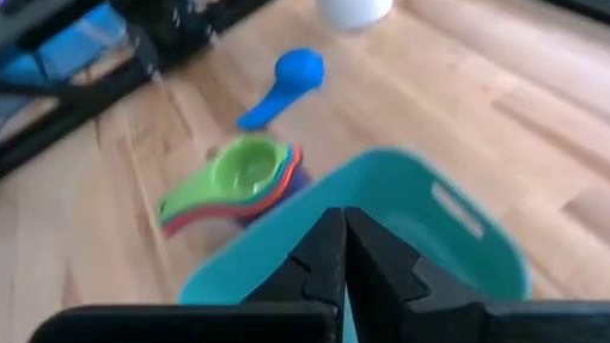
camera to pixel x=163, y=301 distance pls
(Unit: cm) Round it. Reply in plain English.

The z-distance from the camera to pixel x=163, y=301 is 38 cm.

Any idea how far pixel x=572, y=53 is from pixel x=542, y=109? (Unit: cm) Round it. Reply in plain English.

The actual distance between pixel x=572, y=53 and pixel x=542, y=109 is close to 8 cm.

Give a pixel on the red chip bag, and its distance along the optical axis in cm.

I can't answer that: there isn't a red chip bag in the photo.

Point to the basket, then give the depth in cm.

x=398, y=215, 33 cm

